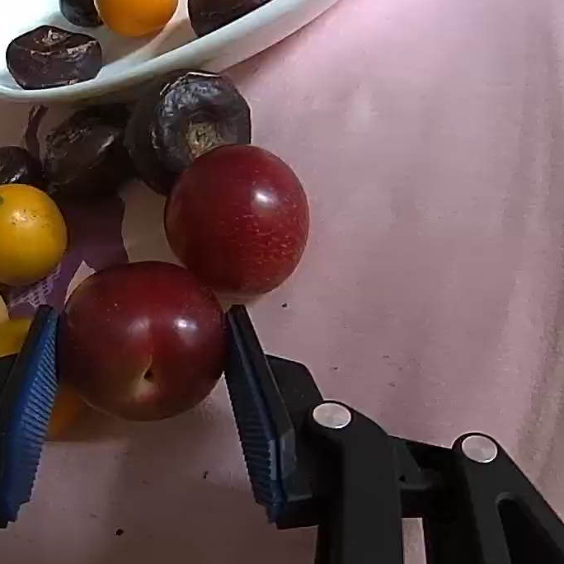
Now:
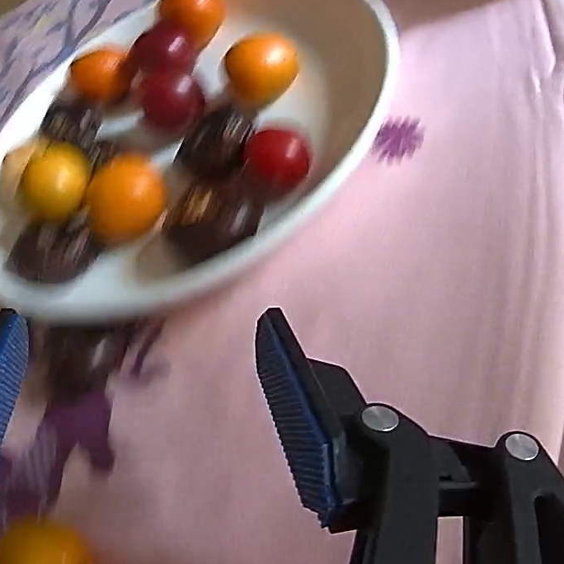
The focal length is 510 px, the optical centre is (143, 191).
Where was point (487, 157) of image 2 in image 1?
out of view
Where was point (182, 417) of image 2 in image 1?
hidden
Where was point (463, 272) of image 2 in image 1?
[508, 45]
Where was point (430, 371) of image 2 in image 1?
[488, 135]
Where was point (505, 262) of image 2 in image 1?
[551, 38]
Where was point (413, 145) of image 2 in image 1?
out of view
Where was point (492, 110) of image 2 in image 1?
out of view
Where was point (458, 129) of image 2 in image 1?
out of view
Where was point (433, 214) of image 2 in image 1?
out of view
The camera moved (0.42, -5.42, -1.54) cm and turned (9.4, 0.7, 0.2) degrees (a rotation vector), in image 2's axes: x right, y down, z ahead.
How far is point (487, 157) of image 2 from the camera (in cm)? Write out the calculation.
Same point in image 1: out of view, so can't triangulate
Depth by eye: about 17.2 cm
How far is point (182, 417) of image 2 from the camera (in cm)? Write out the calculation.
Same point in image 1: hidden, so can't triangulate
Depth by eye: about 17.8 cm
